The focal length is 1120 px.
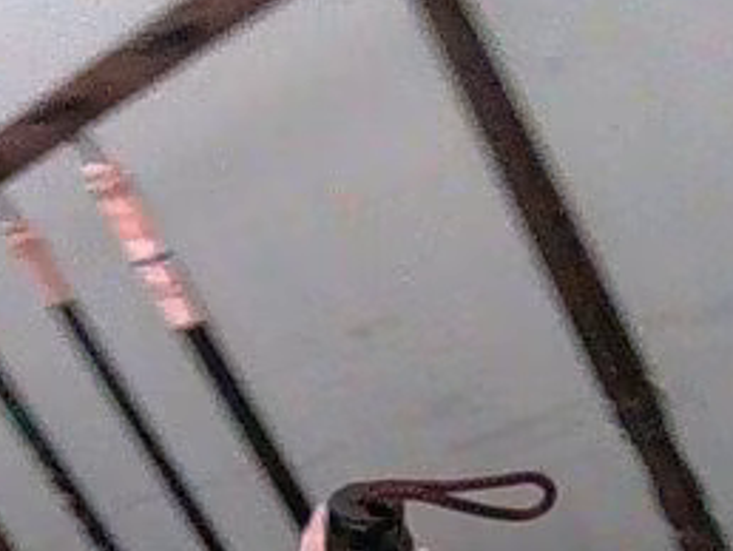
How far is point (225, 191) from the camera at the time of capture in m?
0.450

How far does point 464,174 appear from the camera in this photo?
1.322 ft

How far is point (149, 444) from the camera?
0.340 meters

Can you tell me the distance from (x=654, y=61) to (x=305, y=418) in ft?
0.687

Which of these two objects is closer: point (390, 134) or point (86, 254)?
point (390, 134)

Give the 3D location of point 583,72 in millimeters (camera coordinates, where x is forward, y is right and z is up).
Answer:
(370, 68, 63)

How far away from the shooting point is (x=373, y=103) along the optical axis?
1.334ft

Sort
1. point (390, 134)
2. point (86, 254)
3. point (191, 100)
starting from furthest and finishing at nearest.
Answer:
point (86, 254), point (191, 100), point (390, 134)

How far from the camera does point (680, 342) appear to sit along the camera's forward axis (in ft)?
1.287

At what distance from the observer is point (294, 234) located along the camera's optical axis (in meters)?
0.445

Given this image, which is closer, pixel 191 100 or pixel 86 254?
pixel 191 100

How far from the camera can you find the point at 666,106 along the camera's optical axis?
363 mm

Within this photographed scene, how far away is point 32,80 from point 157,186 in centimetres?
6.9

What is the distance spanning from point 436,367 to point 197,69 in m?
0.146

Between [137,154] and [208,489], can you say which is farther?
[208,489]

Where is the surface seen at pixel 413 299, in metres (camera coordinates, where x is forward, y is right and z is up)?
(0.433, 0.017, -0.010)

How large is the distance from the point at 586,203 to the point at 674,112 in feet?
0.138

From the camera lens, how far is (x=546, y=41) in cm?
37.2

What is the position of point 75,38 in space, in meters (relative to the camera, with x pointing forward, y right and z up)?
(0.451, -0.116, 0.093)

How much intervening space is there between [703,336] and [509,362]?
0.236ft

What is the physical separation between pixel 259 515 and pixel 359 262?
0.151 meters

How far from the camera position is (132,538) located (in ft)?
1.852

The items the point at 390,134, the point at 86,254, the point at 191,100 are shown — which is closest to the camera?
the point at 390,134
